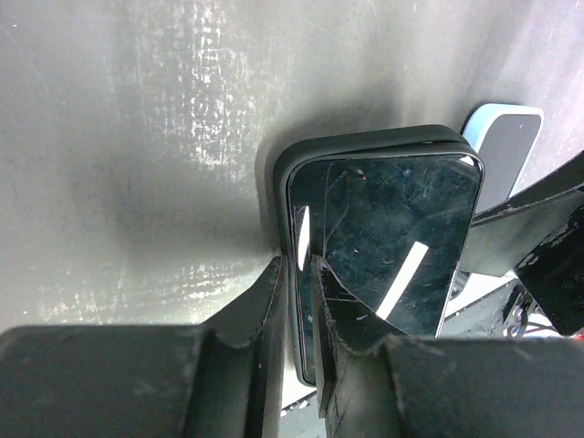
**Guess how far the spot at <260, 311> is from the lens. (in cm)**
~8.8 cm

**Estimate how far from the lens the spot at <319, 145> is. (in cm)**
~12.4 cm

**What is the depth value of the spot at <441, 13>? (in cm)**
~14.5 cm

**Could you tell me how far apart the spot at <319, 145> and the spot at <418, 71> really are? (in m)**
~0.065 m

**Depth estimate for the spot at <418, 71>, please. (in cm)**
~15.3 cm

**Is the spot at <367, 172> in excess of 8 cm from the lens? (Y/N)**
Y

